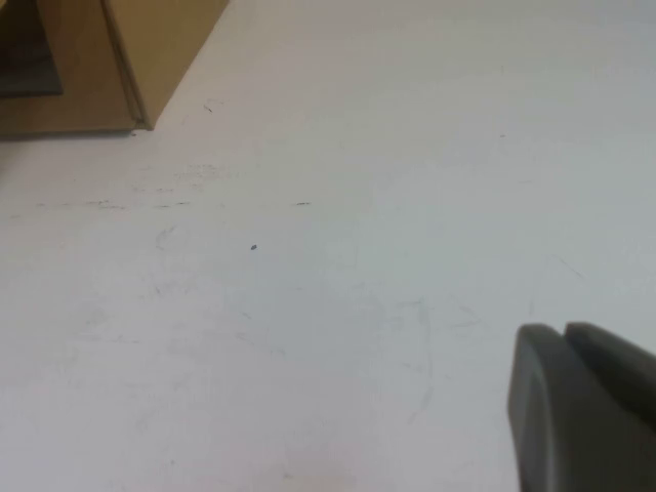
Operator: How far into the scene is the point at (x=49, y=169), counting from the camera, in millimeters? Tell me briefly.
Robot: From the viewpoint of this photo, the point at (x=49, y=169) is 437 millimeters away.
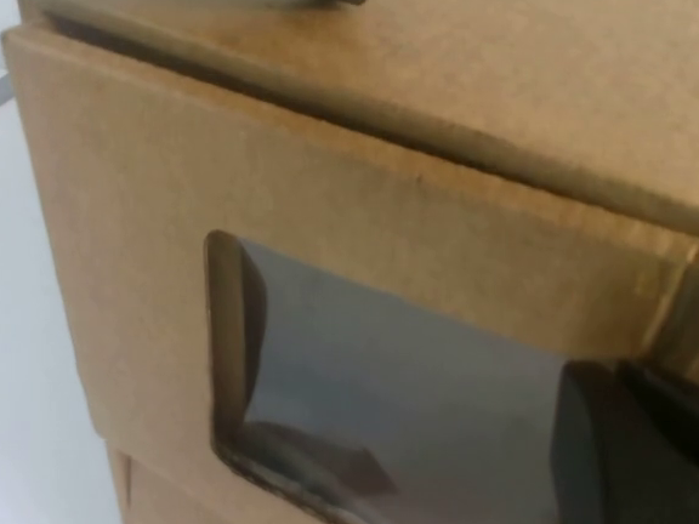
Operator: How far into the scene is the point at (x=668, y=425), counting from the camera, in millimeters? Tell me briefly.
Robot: From the viewpoint of this photo, the point at (x=668, y=425) is 82 millimeters away.
